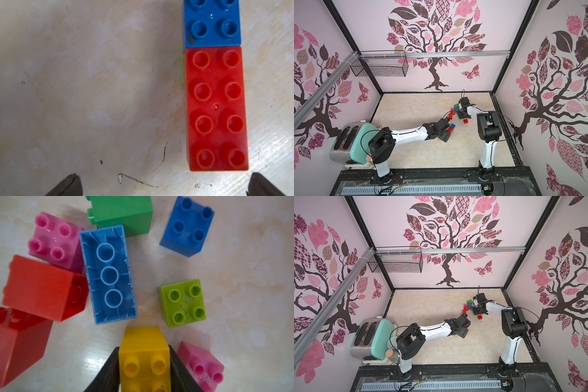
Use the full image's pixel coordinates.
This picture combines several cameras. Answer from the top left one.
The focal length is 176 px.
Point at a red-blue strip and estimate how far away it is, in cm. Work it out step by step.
Pixel: (215, 82)
Edges: (185, 82), (243, 79)
Size in pixels = √((243 − 185)² + (82 − 79)²) = 58 px
Physical size ≈ 3.2 cm
Distance from the camera = focal length × physical size ÷ size in pixels = 176 × 3.2 ÷ 58 = 9.7 cm
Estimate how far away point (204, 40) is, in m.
0.102
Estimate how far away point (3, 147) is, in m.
0.158
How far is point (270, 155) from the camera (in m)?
0.148
